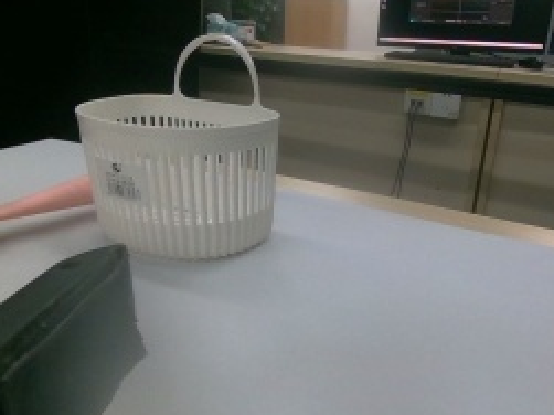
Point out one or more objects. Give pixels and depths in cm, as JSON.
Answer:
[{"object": "basket", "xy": [177, 179], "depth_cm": 33.3}]

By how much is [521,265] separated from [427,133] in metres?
1.20

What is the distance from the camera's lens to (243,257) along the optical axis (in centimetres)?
36.9

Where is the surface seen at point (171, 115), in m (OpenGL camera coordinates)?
(-0.093, 0.081, -0.442)

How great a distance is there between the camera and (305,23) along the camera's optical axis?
2457 millimetres

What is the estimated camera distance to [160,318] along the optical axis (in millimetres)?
292

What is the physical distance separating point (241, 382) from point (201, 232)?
5.34 inches

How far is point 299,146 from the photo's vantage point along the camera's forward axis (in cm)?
174.0

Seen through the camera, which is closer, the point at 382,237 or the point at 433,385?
the point at 433,385

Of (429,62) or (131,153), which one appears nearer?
(131,153)

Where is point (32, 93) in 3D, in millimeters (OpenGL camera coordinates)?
(-651, 303, -1362)

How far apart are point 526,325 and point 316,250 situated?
163 millimetres

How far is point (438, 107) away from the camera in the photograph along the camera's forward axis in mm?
1423

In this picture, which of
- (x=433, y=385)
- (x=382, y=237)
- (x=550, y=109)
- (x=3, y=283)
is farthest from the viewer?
(x=550, y=109)

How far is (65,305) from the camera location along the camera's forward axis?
0.244 feet

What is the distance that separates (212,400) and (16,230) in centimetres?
26.9

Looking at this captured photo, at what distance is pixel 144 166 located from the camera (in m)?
0.33

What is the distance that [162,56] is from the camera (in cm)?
144.5
